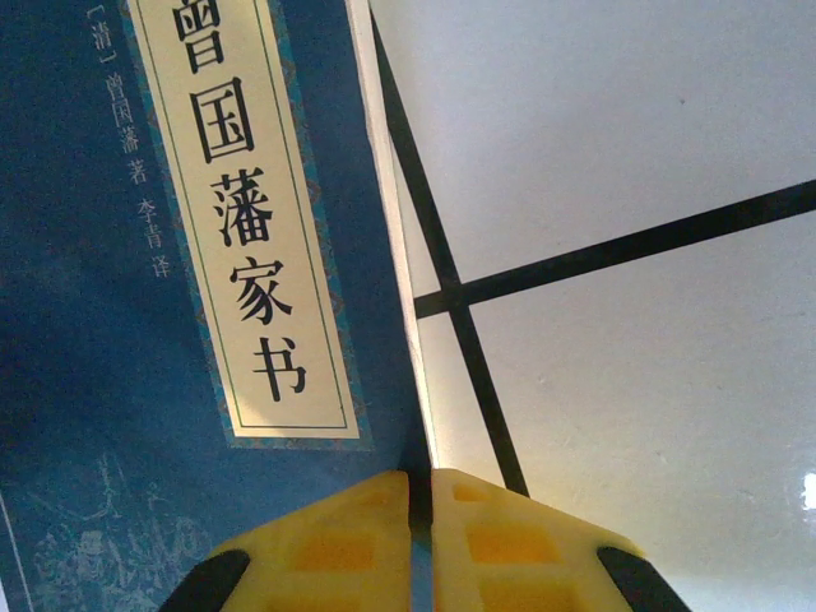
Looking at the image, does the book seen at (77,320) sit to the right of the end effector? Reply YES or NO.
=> NO
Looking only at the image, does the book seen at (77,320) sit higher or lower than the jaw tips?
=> In the image, the book seen at (77,320) appears higher than the jaw tips.
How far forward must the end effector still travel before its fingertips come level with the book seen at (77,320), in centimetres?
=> That'd be 2.8 centimetres.
